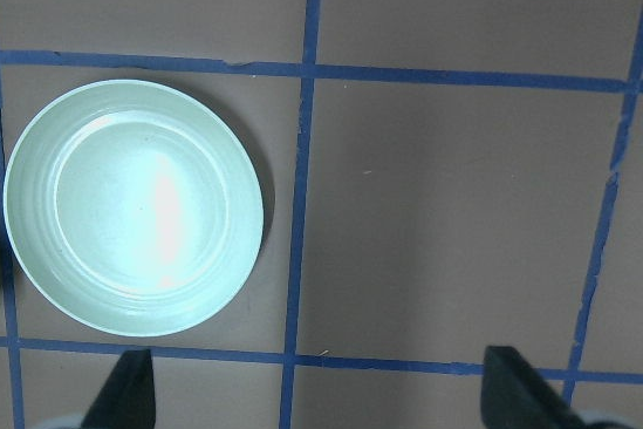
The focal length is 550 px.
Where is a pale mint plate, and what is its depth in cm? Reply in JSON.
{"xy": [134, 205], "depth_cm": 42.7}
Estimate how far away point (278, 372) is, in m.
0.467
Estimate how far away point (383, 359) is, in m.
0.461
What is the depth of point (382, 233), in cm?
43.3
